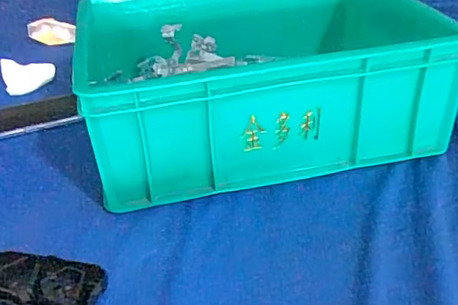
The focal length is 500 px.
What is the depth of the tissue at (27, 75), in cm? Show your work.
Endpoints: (0, 69), (55, 74)
Actual size: about 8.7 cm
Apparent size = sqrt((55 - 0)^2 + (74 - 69)^2) = 55 px
Distance = focal length * actual size / apparent size = 500 * 8.7 / 55 = 79.1 cm
